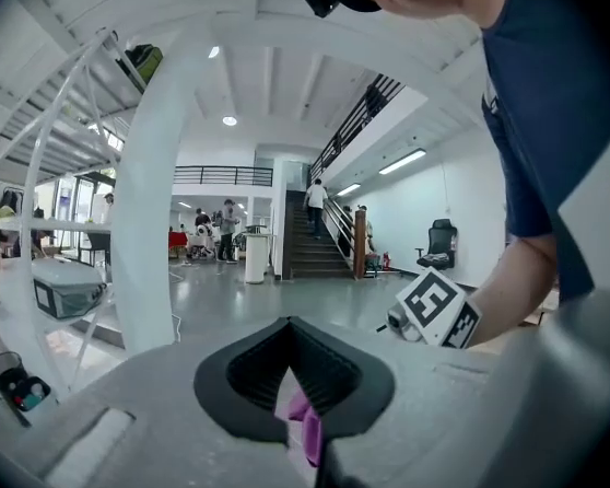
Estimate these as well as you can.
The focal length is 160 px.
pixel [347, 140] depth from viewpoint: 3.63 m.
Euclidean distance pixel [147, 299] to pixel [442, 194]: 3.94 m.
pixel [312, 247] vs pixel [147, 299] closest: Pixel [147, 299].
